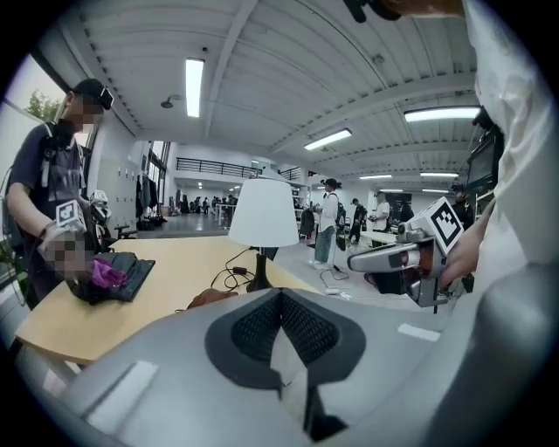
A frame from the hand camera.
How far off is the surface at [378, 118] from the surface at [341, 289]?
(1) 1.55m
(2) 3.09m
2
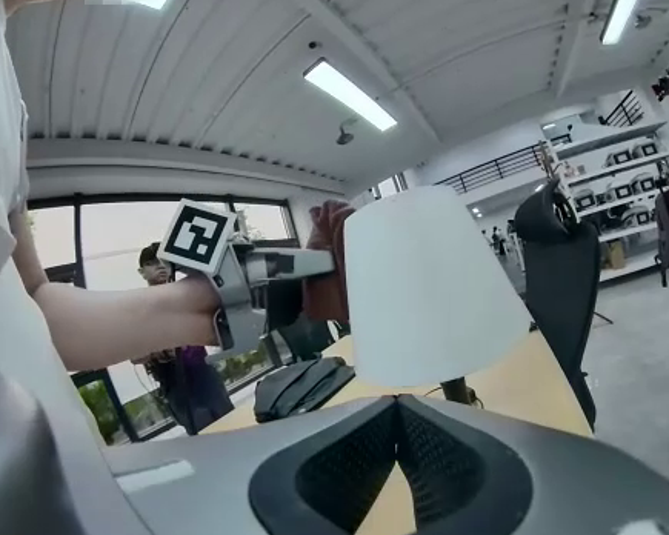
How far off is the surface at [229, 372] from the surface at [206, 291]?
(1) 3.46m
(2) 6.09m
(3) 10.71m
1
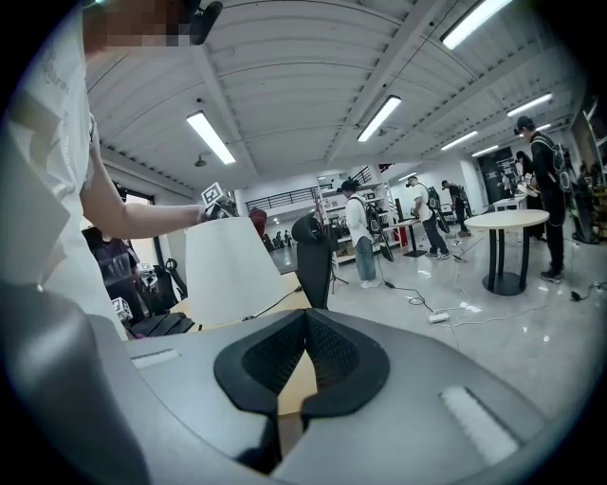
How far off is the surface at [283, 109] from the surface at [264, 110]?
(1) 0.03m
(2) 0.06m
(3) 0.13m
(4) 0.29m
4
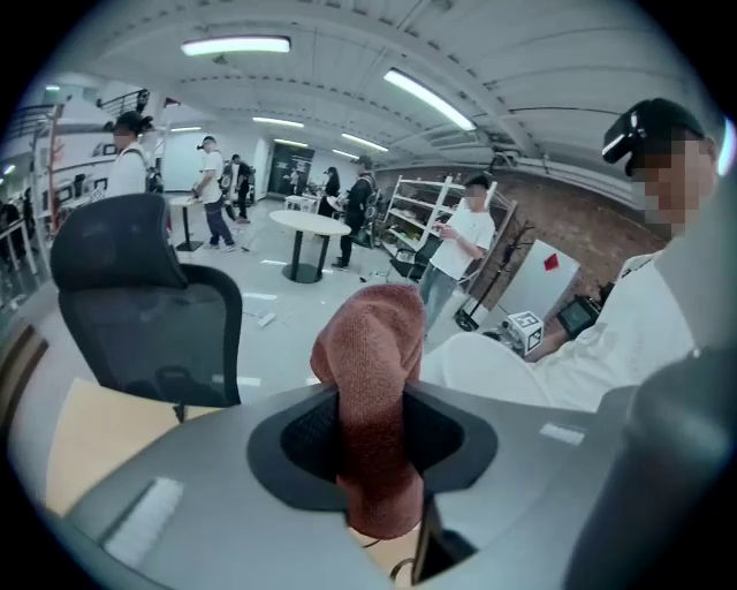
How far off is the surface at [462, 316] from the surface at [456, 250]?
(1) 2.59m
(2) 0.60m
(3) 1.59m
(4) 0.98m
3
